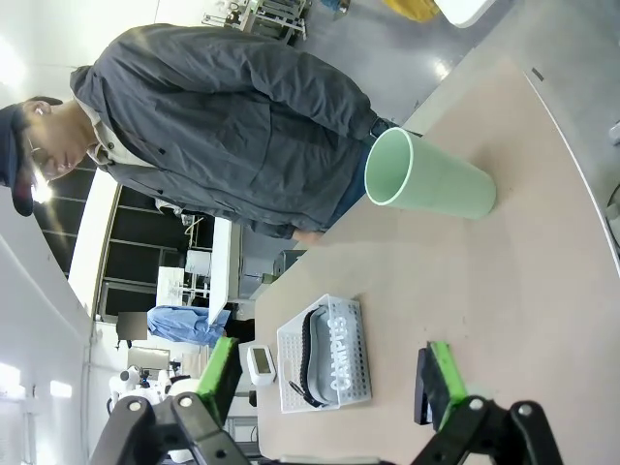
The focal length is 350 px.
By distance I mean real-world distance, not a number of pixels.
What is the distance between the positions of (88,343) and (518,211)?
21.050ft

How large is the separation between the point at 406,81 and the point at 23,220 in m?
3.240

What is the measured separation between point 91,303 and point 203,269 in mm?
2550

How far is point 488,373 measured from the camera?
0.377 metres

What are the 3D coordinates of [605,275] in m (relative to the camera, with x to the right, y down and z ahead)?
(0.298, 0.035, 0.261)

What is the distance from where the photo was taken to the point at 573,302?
29.1 centimetres

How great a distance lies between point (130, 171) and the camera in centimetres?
71.3

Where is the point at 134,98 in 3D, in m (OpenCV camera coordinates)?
(-0.330, -0.268, 0.559)

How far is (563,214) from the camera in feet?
1.037

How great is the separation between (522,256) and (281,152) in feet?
1.619

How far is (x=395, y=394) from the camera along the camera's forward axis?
533 mm

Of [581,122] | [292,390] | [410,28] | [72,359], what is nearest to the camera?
[292,390]

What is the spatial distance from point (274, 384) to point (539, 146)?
98.0 cm

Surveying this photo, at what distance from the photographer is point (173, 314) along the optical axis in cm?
243.0

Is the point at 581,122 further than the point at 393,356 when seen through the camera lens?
Yes

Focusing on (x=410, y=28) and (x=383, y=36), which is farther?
(x=383, y=36)

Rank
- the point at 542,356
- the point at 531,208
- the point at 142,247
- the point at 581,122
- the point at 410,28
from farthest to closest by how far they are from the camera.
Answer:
the point at 142,247 → the point at 410,28 → the point at 581,122 → the point at 531,208 → the point at 542,356

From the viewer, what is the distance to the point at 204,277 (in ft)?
16.660

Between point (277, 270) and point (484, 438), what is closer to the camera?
point (484, 438)

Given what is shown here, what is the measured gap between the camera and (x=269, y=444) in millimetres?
1014

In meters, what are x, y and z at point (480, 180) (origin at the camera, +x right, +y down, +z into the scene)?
(0.209, -0.074, 0.390)

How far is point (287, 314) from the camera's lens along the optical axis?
1016 millimetres

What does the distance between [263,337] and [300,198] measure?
0.629m
